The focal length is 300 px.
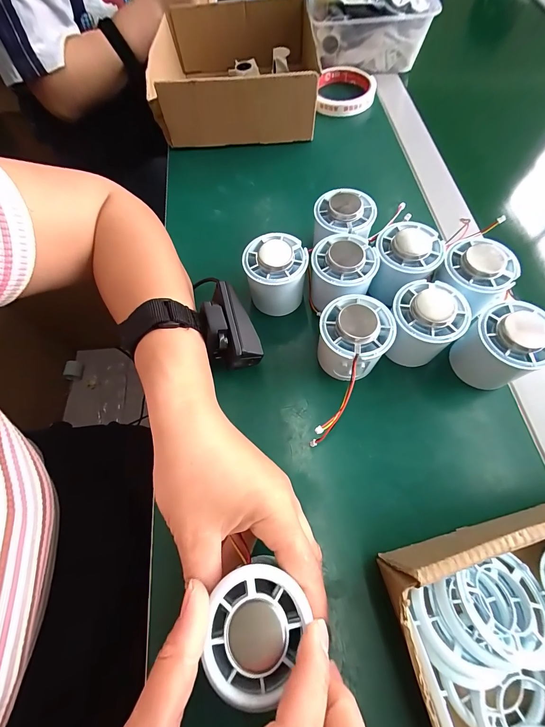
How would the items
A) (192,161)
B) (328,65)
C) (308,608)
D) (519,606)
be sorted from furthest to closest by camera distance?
(328,65) → (192,161) → (519,606) → (308,608)

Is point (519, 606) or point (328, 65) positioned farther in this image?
point (328, 65)

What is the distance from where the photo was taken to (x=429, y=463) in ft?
0.78

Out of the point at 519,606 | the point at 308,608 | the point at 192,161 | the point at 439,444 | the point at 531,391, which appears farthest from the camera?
the point at 192,161

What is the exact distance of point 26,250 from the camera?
21.5 centimetres

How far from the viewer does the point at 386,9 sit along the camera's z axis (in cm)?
39.0

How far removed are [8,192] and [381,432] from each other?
12.51 inches

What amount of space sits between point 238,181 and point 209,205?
0.184 feet

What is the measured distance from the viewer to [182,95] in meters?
0.34

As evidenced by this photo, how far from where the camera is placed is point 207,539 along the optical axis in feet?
0.55

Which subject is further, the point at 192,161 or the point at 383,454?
the point at 192,161

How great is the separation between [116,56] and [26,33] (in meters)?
0.11

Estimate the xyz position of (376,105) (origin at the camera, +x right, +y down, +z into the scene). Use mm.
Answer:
(145, -359, 423)

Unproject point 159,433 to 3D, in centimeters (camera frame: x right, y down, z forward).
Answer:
(-6.6, 4.1, 17.8)

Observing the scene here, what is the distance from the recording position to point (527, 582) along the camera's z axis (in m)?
0.18

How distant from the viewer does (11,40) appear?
1.324 feet

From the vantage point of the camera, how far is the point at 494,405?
25.2cm

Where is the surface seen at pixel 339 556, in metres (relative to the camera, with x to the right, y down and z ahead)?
(0.047, 0.136, 0.214)

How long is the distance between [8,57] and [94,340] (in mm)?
692

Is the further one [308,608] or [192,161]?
[192,161]

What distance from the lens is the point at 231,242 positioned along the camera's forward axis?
374 mm

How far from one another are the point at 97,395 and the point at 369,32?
43.42 inches

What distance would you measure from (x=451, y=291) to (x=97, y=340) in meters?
1.00
